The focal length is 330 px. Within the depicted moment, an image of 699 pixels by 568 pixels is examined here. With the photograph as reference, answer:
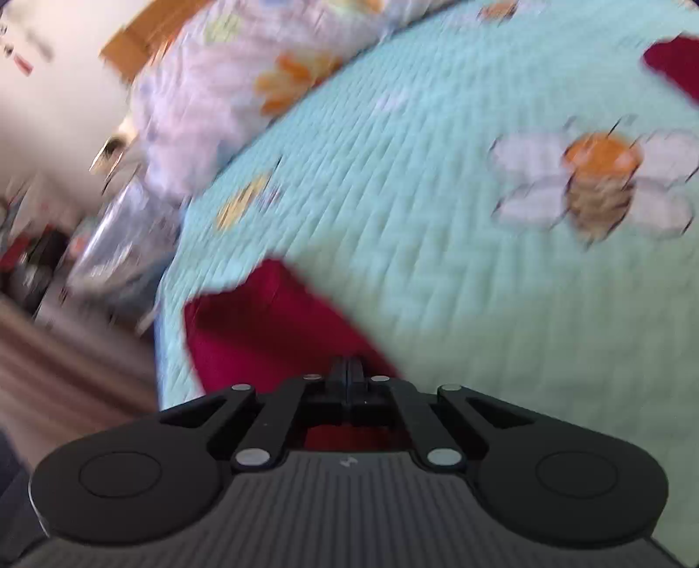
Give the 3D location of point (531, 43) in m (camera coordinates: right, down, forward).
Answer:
(0.190, -0.257, 0.232)

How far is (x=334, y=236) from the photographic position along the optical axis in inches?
9.33

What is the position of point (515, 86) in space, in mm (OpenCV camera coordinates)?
(139, -170, 212)

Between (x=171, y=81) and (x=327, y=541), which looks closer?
(x=327, y=541)

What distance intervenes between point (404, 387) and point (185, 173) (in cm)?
51.6

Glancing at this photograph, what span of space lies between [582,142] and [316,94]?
0.44 m

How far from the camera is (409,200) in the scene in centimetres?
21.3

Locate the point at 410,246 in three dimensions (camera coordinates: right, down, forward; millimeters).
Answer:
(35, -23, 192)

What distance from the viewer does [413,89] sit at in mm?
300

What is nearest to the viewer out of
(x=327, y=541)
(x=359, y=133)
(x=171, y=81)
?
(x=327, y=541)

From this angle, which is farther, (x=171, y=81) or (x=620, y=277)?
(x=171, y=81)

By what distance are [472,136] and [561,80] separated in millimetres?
106

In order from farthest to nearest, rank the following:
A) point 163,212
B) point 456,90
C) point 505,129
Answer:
1. point 163,212
2. point 456,90
3. point 505,129

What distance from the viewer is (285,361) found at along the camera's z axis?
15.8 centimetres

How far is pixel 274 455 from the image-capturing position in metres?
0.06

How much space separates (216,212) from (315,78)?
0.879 feet

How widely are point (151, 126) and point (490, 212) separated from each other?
1.933 feet

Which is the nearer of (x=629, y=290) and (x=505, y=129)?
(x=629, y=290)

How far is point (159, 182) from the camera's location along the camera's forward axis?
1.556ft

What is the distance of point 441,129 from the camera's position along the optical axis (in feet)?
0.78

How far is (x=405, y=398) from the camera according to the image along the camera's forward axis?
8.5 centimetres

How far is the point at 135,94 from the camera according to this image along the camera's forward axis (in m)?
0.47

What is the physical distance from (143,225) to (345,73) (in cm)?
60.0
